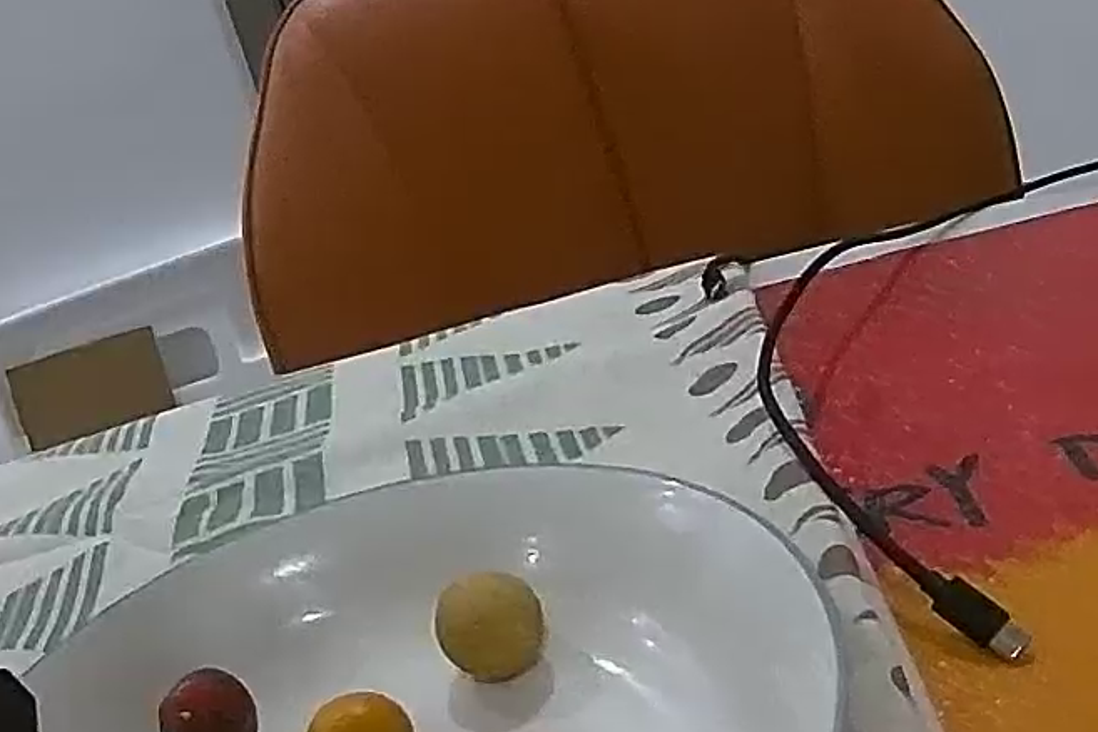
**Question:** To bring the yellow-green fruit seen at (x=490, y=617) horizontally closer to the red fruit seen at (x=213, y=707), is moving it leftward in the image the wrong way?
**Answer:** no

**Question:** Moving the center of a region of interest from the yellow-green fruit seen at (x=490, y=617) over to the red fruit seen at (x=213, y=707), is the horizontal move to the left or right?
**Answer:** left

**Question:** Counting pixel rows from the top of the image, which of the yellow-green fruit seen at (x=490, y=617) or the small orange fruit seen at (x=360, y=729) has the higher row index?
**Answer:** the small orange fruit

